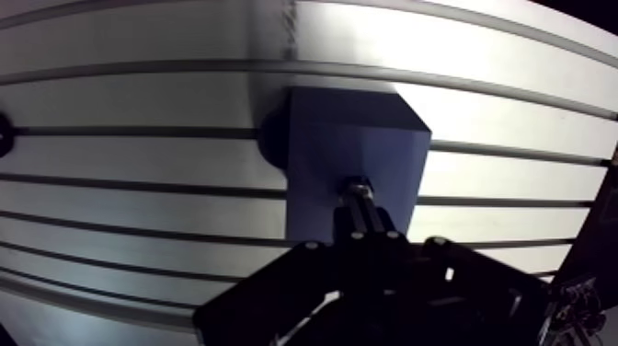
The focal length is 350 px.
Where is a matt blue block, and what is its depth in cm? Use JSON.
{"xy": [359, 133], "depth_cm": 17.5}
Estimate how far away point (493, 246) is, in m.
0.307
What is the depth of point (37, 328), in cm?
38.4
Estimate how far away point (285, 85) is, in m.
0.232
